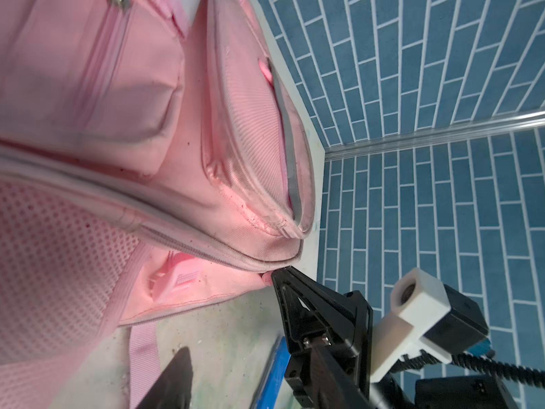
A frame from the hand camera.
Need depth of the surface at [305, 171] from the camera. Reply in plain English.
From the lens, the surface at [305, 171] is about 25.5 cm away.
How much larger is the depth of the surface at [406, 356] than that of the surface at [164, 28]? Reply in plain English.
The depth offset of the surface at [406, 356] relative to the surface at [164, 28] is 6.4 cm.
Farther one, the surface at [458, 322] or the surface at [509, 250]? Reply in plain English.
As for the surface at [458, 322] and the surface at [509, 250], the farther away is the surface at [509, 250].
